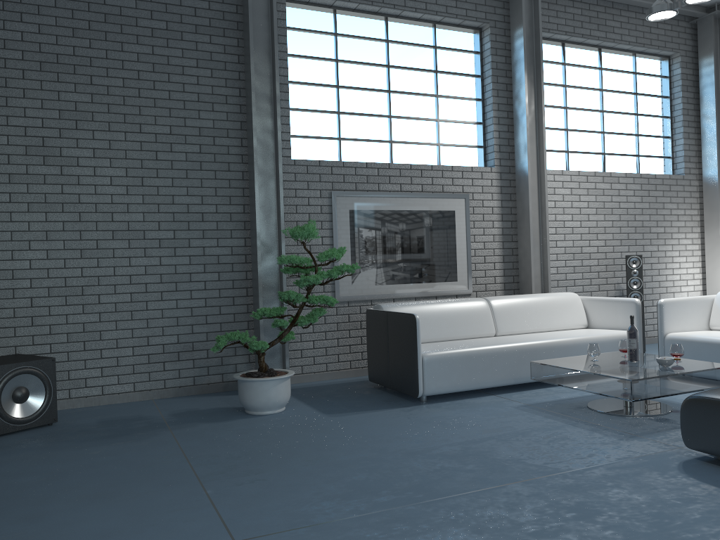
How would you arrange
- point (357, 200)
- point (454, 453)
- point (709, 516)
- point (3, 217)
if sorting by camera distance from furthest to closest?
point (357, 200) > point (3, 217) > point (454, 453) > point (709, 516)

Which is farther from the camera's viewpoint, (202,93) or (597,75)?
(597,75)

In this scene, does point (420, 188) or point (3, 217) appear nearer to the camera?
point (3, 217)

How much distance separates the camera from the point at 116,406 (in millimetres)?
4852

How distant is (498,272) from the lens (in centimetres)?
646

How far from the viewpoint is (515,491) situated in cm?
273

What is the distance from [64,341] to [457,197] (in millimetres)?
3781

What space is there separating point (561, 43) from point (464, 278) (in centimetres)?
302

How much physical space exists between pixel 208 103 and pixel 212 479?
334 cm

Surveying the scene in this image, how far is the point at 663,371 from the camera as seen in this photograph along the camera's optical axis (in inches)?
151

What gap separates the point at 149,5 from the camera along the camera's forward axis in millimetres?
5090

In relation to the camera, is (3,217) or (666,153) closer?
(3,217)

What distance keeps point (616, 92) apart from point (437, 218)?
10.0 ft

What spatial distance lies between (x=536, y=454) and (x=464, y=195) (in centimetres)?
348

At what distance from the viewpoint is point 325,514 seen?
2.55 metres

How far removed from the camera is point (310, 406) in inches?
180

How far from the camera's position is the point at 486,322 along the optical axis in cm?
543

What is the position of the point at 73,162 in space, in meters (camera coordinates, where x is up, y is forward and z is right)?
(0.84, 4.85, -2.23)

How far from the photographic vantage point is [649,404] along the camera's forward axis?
4228 millimetres

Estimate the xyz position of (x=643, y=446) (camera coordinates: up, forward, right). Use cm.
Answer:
(-94, 333, 151)

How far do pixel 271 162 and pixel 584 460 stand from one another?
3406mm

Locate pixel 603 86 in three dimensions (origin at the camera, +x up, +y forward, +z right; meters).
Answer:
(2.16, 7.34, 2.87)

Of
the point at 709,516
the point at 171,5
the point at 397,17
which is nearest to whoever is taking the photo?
the point at 709,516
